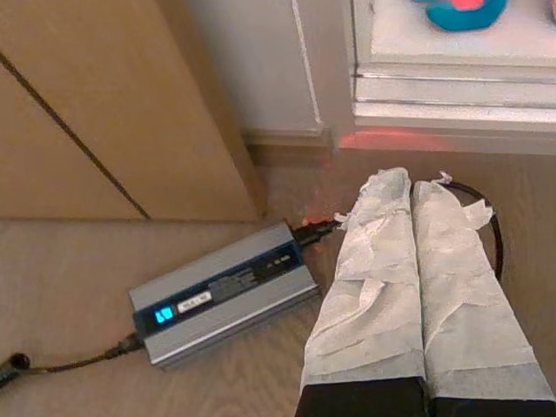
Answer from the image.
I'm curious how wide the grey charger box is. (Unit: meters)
0.108 metres

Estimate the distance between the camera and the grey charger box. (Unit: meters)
0.724 metres

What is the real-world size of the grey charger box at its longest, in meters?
0.222 metres

